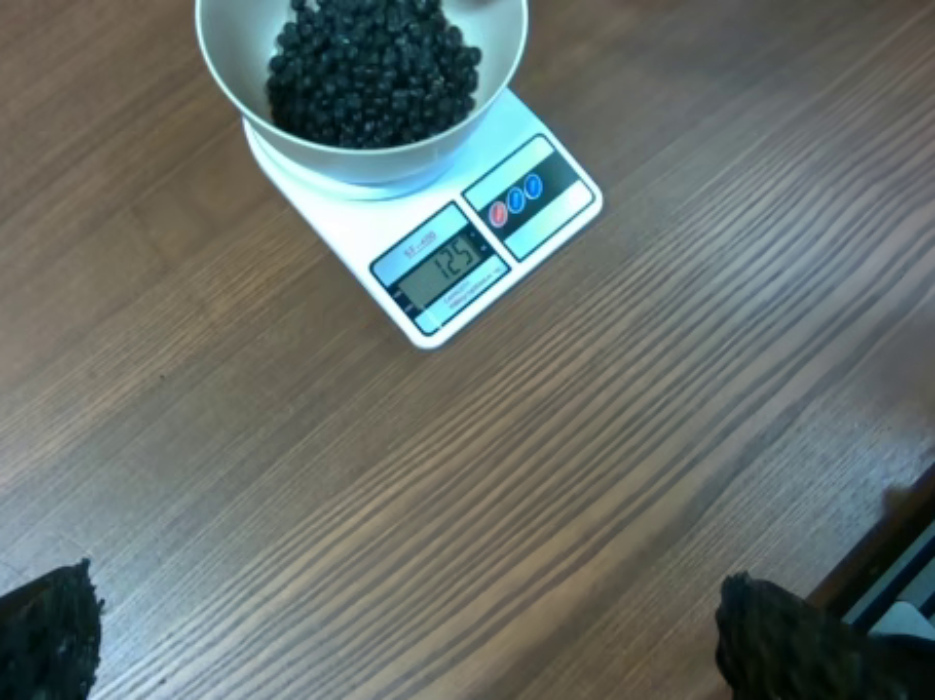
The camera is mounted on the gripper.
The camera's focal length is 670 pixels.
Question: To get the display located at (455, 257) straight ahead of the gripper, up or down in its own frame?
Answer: down

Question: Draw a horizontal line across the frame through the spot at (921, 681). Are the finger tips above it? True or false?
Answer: True.

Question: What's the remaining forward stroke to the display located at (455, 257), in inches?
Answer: 12.4

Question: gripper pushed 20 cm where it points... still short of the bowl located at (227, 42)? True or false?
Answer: True.

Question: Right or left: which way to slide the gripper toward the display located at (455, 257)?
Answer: right

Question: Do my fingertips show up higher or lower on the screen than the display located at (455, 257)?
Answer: Lower.

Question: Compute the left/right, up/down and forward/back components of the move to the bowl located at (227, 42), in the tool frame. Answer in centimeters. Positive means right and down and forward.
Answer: -10.4, -7.4, 32.0

